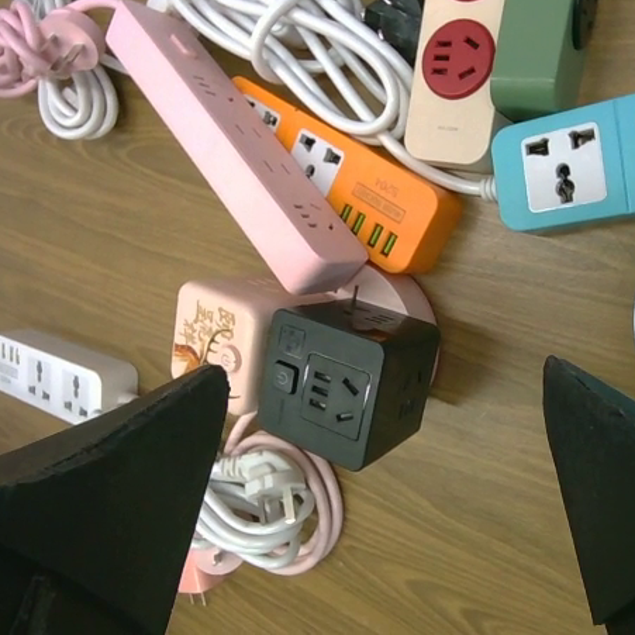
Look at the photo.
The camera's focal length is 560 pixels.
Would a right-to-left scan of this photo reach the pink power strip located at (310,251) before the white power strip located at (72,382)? yes
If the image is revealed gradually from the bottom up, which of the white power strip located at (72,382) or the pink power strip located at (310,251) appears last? the pink power strip
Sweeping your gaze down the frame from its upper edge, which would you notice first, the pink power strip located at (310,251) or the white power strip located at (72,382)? the pink power strip
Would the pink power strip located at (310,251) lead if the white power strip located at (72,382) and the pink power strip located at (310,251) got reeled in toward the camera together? yes
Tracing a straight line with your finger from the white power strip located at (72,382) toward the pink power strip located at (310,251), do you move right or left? right
